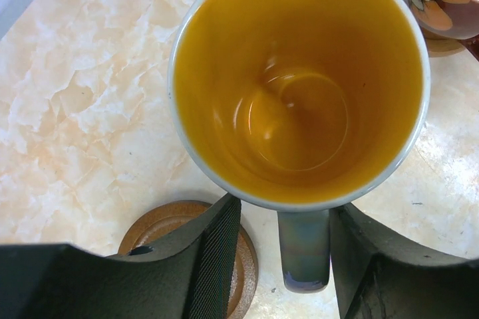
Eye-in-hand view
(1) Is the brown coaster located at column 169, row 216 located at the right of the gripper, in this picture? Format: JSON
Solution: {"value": false}
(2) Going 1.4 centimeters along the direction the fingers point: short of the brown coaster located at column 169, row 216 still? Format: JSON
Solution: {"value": true}
